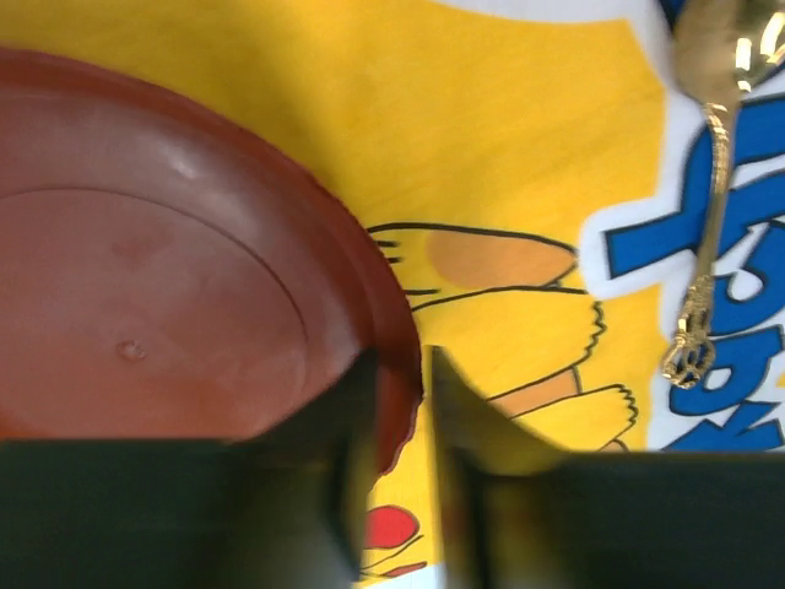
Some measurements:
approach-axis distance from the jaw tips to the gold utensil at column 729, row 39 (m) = 0.040
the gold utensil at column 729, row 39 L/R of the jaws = right
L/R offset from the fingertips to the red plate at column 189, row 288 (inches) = left by 2.2
